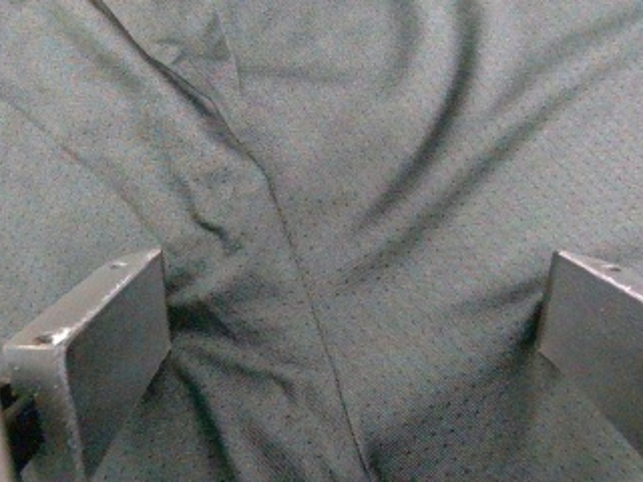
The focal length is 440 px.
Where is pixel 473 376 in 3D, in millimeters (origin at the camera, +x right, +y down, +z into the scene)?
(43, 38, 124)

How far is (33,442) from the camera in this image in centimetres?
6.1

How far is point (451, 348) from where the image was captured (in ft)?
0.412

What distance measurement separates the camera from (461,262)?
13.2 centimetres

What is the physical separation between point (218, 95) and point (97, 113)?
4.6cm

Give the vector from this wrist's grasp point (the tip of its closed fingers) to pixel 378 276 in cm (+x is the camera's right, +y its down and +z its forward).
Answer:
(0.9, 0.3, 1.9)

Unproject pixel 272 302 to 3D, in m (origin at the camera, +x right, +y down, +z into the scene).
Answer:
(-0.014, 0.017, 0.124)

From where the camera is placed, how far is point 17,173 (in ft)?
0.507

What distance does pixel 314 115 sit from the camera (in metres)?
0.155

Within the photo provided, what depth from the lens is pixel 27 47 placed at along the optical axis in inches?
6.75

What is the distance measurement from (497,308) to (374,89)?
3.33 inches

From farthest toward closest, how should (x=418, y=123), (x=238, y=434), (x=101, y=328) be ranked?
(x=418, y=123)
(x=238, y=434)
(x=101, y=328)

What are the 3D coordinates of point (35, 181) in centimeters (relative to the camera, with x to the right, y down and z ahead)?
(-10.1, -2.1, 15.2)

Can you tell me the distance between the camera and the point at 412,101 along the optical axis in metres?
0.150

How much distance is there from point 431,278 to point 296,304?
0.136ft

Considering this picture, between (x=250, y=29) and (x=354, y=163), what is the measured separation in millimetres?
70

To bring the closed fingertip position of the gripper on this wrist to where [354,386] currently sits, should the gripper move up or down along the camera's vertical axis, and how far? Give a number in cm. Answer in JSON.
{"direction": "down", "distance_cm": 3.0}

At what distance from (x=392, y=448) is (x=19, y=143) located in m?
0.167

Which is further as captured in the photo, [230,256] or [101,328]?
[230,256]

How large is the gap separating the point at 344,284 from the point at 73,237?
88 millimetres

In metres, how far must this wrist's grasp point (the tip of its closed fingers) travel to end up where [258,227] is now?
0.040

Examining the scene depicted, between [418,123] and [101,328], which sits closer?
[101,328]

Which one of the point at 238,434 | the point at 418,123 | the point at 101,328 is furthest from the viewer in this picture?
the point at 418,123

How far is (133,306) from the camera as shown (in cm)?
8.3

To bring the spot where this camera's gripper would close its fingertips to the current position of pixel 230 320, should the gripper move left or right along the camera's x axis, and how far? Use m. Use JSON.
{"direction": "left", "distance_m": 0.033}

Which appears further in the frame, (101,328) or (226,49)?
(226,49)

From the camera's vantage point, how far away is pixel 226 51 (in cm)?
16.6
